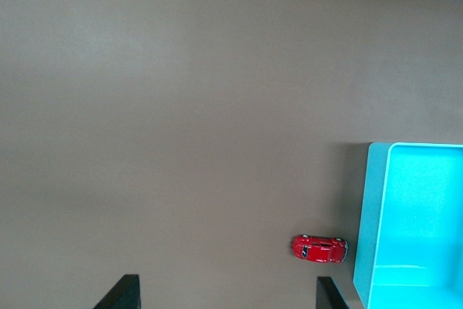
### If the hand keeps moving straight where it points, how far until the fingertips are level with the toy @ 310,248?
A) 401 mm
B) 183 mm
A) 401 mm

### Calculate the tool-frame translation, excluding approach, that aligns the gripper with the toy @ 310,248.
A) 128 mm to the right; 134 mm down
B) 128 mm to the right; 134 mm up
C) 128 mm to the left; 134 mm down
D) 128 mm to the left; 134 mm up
A) 128 mm to the right; 134 mm down

